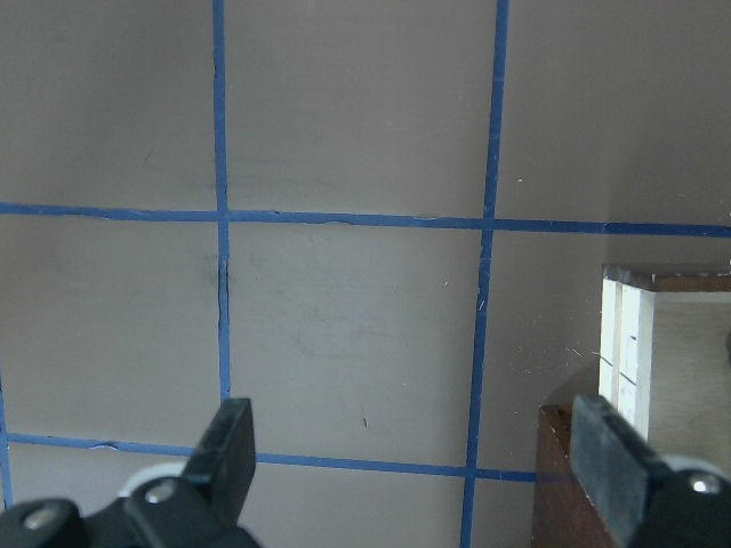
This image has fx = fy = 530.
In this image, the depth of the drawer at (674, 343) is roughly 0.348m.
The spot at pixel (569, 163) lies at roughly 0.451m from the camera.
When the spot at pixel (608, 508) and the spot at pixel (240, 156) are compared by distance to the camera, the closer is the spot at pixel (608, 508).
